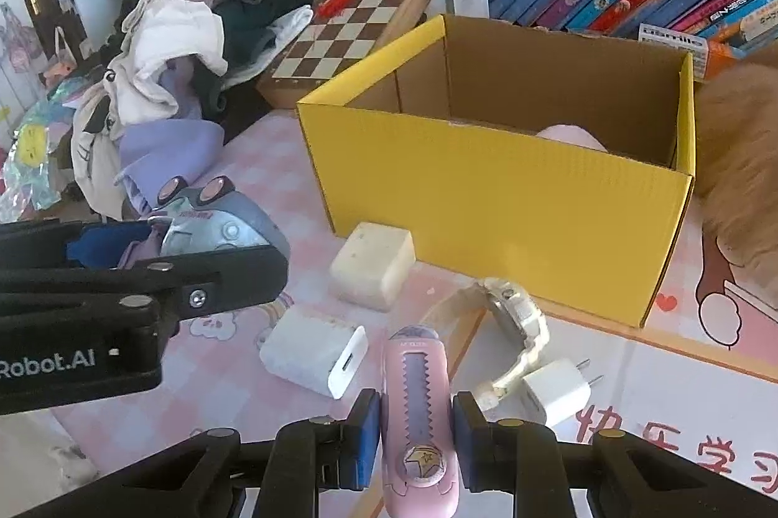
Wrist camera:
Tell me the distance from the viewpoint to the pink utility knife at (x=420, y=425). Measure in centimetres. 12.7 cm.
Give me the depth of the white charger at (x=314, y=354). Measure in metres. 0.258 m.
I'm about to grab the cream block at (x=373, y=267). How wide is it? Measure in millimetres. 49 mm.
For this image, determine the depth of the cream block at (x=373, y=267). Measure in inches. 11.7 in.
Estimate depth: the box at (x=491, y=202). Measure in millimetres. 257 mm.
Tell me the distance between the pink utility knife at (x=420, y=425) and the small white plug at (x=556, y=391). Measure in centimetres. 12.2 cm.
